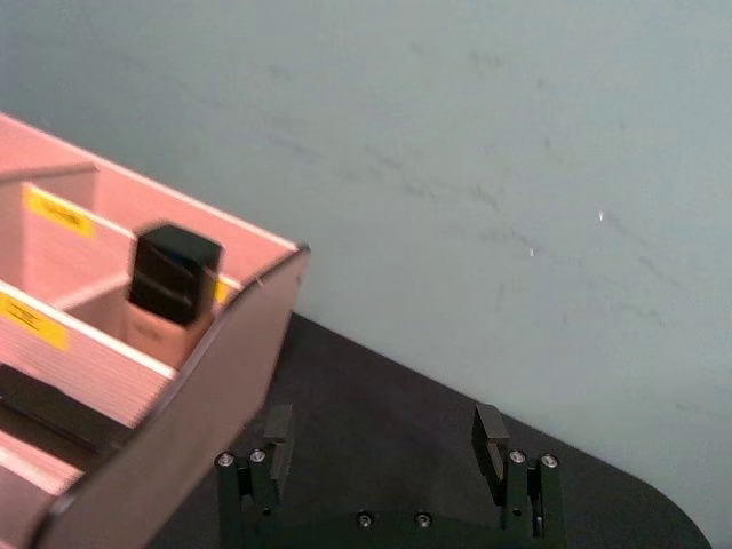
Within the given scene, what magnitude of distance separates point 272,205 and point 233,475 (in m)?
0.36

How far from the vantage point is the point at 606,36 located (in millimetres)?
335

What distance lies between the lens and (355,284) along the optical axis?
0.47 metres

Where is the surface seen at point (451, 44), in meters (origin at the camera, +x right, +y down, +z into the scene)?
(0.073, -0.190, 0.369)

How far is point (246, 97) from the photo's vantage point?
17.23 inches

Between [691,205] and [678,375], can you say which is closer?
[691,205]

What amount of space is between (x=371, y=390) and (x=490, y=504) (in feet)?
0.43

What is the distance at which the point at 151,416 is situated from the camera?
18.1 cm

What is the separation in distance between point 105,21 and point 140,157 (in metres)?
0.14

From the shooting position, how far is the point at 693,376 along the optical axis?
39.3 centimetres

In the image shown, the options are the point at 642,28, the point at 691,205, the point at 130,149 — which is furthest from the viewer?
the point at 130,149

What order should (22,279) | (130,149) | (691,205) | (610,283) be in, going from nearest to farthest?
(22,279), (691,205), (610,283), (130,149)

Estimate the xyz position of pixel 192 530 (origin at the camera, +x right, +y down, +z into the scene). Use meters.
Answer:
(-0.095, 0.143, 0.250)

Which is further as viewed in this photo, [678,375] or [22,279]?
[678,375]

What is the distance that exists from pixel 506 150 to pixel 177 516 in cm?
35.7

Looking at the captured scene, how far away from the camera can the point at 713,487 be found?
0.42 metres

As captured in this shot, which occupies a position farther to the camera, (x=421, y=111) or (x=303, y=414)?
(x=421, y=111)

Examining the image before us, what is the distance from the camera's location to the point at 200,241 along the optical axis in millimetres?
230

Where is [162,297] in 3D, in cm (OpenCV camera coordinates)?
(-10.1, 1.2, 22.7)

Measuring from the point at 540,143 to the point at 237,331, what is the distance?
0.951 feet

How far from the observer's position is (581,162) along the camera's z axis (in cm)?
36.7

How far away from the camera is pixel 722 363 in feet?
1.25

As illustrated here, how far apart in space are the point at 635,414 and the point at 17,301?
483 millimetres
